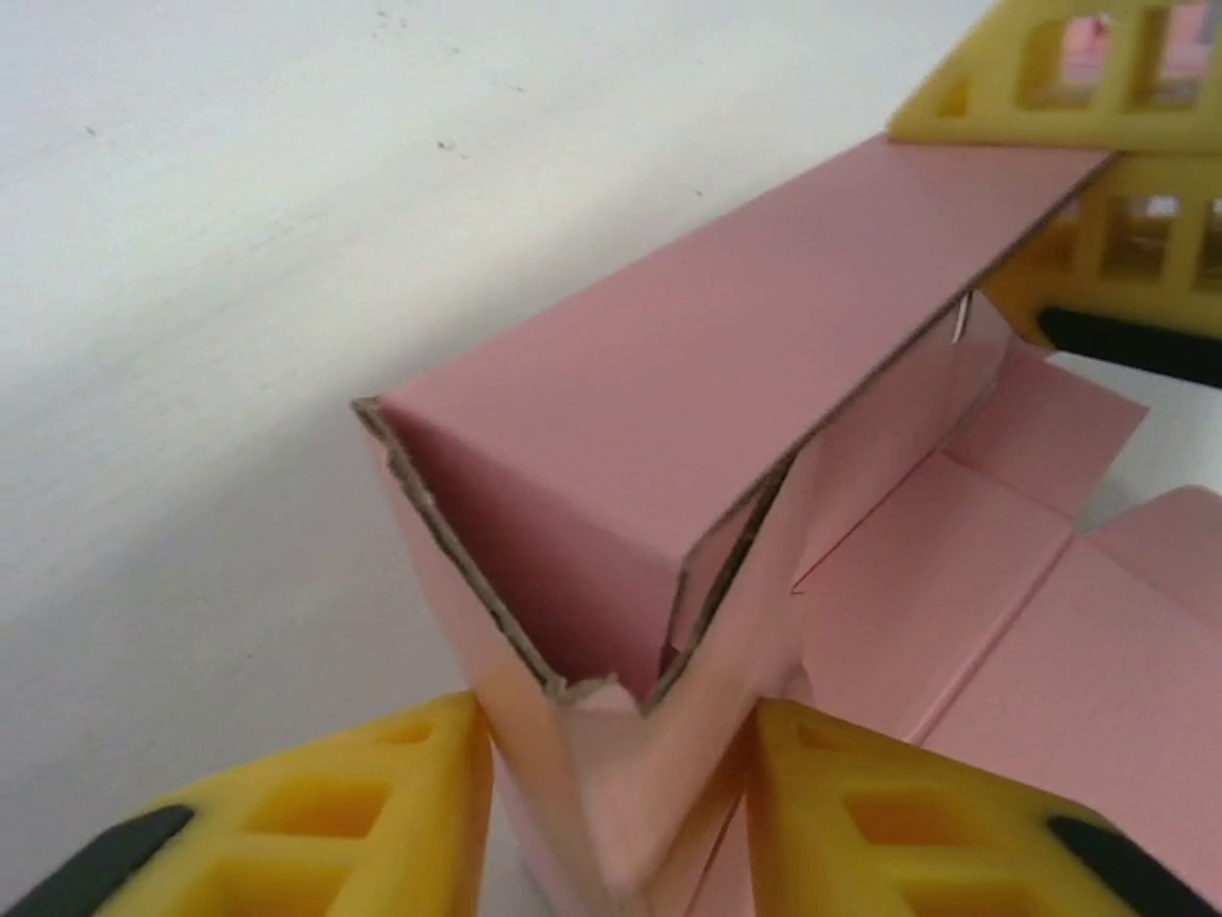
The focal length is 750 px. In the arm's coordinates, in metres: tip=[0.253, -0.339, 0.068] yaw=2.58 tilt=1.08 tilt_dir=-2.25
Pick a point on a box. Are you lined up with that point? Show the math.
Box: at (764, 363)
Where the gripper would land if it went straight down: (620, 736)
Gap right in the image ≈ 0.002 m
Gap up in the image ≈ 0.020 m
Image right, in the arm's axes = (cos(yaw), sin(yaw)) = (cos(2.58), sin(2.58)) = (-0.846, 0.533)
Image up, in the arm's axes = (-sin(yaw), cos(yaw)) = (-0.533, -0.846)
Move = gap right × image right + gap up × image up = 0.002 × (-0.846, 0.533) + 0.020 × (-0.533, -0.846) = (-0.012, -0.016) m
Goal = tip + move = (0.253, -0.339) + (-0.012, -0.016) = (0.241, -0.355) m
Distance to move = √((-0.012)² + (-0.016)²) = 0.02000 m
Lined up (within 0.02 m)? 0.02000 ≥ 0.02, so no
